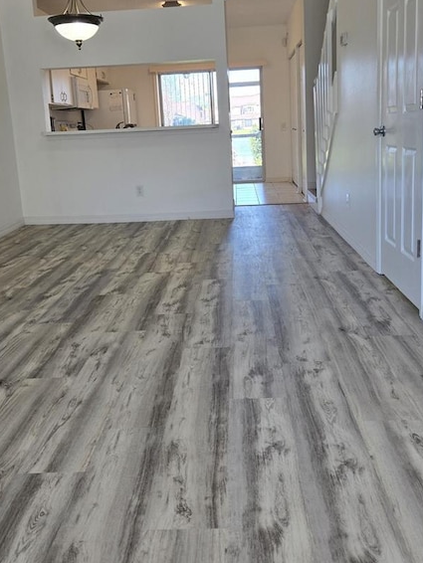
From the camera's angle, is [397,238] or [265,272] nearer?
[397,238]

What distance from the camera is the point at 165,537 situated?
4.52ft

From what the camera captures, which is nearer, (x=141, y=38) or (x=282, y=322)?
(x=282, y=322)

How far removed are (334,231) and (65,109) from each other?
5.02 meters

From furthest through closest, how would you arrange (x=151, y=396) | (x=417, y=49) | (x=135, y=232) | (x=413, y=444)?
(x=135, y=232) > (x=417, y=49) > (x=151, y=396) > (x=413, y=444)

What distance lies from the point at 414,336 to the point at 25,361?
6.15ft

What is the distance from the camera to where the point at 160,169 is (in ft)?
19.6

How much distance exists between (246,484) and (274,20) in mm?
8187

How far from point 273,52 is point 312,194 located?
3397mm

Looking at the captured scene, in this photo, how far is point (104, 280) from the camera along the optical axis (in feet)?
12.2

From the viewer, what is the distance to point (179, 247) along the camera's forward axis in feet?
15.3

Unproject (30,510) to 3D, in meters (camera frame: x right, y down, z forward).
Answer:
(-0.52, 0.65, 1.49)

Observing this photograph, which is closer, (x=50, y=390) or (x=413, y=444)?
(x=413, y=444)

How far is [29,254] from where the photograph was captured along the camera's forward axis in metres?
4.65

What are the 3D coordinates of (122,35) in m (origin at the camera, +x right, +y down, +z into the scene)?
(-1.01, -2.82, 5.54)

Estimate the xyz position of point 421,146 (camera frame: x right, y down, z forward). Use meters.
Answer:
(1.06, -0.68, 2.49)

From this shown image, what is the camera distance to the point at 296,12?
6.90 m

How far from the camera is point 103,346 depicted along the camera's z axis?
8.38 ft

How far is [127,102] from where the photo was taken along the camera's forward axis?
8.53 m

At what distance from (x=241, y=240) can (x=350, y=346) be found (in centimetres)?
248

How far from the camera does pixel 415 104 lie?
8.31 feet

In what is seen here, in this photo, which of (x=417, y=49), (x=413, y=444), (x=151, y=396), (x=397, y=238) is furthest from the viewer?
(x=397, y=238)

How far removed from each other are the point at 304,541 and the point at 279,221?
174 inches
